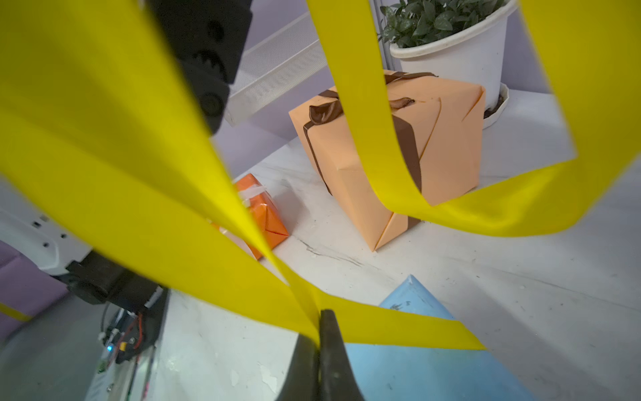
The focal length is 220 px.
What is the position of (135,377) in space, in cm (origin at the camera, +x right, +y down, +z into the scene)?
(-26.3, 24.5, 32.5)

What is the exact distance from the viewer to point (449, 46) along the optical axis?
296 millimetres

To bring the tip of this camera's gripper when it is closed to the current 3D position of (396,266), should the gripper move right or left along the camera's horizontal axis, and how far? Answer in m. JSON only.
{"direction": "right", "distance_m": 0.097}

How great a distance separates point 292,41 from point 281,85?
0.138 metres

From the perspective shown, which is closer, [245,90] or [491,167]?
[491,167]

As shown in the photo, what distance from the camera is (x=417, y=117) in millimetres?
222

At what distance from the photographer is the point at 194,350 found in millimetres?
315

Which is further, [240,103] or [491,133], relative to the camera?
[240,103]

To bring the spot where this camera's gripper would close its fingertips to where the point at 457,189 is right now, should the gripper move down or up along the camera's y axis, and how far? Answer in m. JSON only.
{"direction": "up", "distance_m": 0.058}

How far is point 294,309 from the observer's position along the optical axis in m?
0.085

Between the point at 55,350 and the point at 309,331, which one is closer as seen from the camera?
the point at 309,331

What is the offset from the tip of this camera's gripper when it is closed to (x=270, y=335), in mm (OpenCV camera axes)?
(-59, 112, 187)

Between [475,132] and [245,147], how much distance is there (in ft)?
1.880

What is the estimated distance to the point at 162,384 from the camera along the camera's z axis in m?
0.300

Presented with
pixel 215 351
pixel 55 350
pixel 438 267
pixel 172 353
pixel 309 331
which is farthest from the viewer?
pixel 55 350

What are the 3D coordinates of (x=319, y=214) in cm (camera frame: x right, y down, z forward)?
(0.5, 3.0, 39.3)

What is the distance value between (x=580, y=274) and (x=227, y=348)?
38.2 cm

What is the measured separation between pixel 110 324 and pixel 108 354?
6.7cm

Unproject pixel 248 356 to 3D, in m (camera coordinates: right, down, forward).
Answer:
(-0.084, 0.184, 0.275)

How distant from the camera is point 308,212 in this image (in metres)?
0.407

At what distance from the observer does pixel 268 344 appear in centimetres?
27.5

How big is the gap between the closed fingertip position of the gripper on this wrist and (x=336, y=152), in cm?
16.9

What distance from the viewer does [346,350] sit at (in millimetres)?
71

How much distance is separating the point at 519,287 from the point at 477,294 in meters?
0.035

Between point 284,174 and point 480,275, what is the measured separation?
41.3cm

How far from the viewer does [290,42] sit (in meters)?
0.553

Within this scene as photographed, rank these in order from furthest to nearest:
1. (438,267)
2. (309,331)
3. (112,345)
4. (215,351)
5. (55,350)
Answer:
(55,350)
(112,345)
(215,351)
(438,267)
(309,331)
